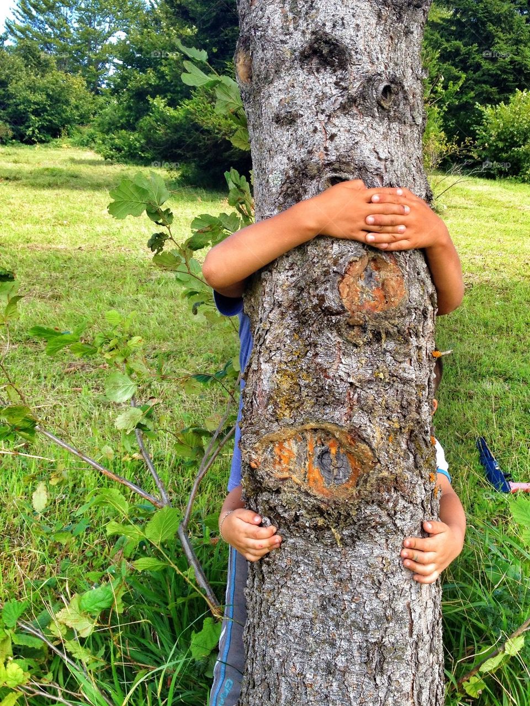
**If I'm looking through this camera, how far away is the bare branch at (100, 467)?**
40.9 in

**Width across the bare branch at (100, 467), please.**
0.3 in

